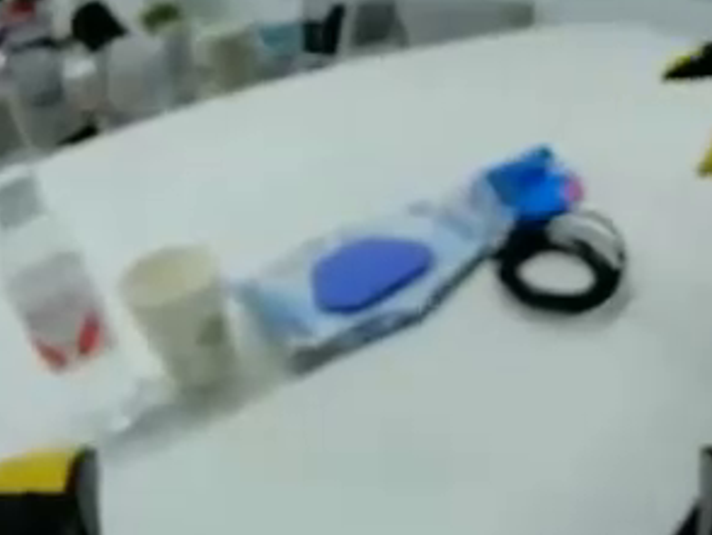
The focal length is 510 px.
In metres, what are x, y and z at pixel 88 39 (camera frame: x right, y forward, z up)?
(-1.288, 2.027, 1.045)

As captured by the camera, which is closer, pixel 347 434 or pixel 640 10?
pixel 347 434

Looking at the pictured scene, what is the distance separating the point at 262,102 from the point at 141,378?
83.5cm

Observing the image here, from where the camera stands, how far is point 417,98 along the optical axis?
93.8 centimetres

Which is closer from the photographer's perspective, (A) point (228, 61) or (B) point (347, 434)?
(B) point (347, 434)

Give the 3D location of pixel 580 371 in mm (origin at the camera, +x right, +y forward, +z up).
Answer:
(143, 305, -69)

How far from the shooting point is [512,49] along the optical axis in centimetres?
134.5

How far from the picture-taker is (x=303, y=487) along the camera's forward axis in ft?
0.864

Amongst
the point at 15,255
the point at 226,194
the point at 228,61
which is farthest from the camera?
the point at 228,61

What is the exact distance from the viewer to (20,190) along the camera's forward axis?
9.14 inches

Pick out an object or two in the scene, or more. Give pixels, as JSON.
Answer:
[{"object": "coiled cable", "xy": [560, 262]}]

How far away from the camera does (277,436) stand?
29.7 cm

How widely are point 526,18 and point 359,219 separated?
247.2 cm

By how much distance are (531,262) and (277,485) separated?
0.910 ft

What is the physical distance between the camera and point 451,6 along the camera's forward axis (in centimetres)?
163.5

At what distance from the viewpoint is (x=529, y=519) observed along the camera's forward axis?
0.226 m

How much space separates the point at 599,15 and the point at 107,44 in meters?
2.406

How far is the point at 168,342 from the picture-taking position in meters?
0.311
